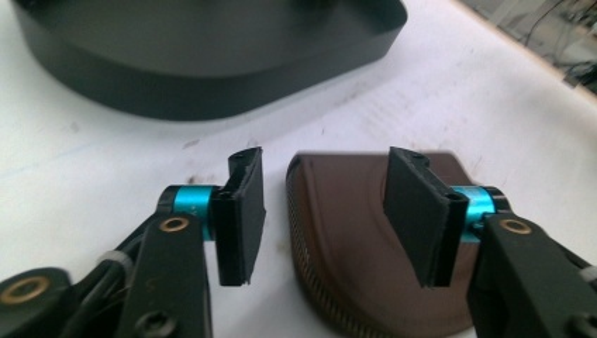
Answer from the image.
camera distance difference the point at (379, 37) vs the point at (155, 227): 7 inches
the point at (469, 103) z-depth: 11 inches
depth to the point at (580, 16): 133 inches
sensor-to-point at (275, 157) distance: 7 inches
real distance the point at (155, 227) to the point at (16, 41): 6 inches
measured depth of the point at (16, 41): 6 inches
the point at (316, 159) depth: 5 inches
